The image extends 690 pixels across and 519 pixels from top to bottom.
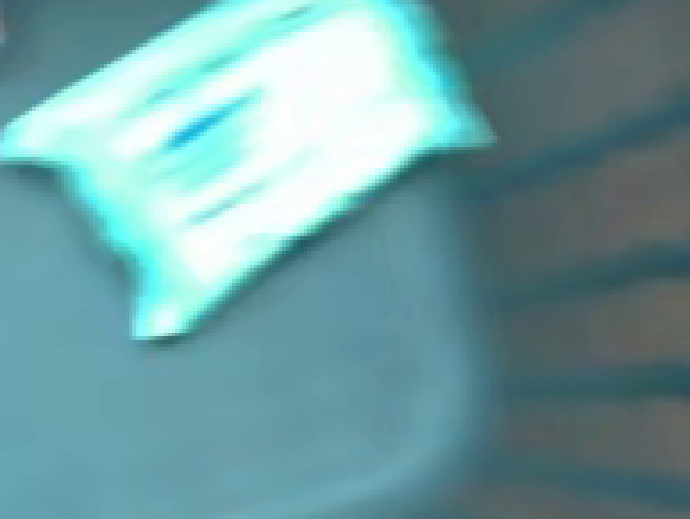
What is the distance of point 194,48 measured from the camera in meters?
0.34

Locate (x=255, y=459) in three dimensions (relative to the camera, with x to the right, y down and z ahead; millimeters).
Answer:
(-28, 61, 354)

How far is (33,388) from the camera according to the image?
0.33 meters

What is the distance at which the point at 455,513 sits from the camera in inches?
14.06

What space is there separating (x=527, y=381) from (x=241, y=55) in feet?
0.43

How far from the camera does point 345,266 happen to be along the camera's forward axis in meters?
0.37

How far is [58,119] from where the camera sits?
12.98 inches

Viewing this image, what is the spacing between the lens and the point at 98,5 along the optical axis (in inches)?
13.77

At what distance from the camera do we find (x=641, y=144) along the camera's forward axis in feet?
1.02

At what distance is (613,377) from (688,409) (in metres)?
0.03

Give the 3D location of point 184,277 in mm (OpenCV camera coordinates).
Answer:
(-49, 5, 347)

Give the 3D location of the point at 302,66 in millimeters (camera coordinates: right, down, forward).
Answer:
(-14, -56, 353)

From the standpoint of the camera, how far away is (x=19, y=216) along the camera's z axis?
13.35 inches

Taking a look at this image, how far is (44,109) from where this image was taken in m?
0.33
